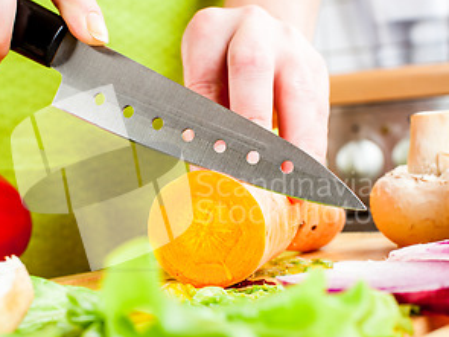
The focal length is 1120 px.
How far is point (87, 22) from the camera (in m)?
0.538
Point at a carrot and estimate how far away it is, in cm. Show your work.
Location: (218, 227)
Edges: (148, 232), (299, 223)
Size in pixels = sqrt((299 - 148)^2 + (232 - 223)^2) = 151 px
Real size ≈ 7.9 cm
Depth = focal length * real size / size in pixels = 1120 * 7.9 / 151 = 58.6 cm
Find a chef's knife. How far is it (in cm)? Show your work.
Location: (169, 115)
Edges: (14, 32), (358, 209)
Size in pixels = sqrt((358 - 14)^2 + (209 - 32)^2) = 387 px
Real size ≈ 19.0 cm
Depth = focal length * real size / size in pixels = 1120 * 19.0 / 387 = 55.0 cm
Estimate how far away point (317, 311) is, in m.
0.355
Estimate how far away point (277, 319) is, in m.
0.364
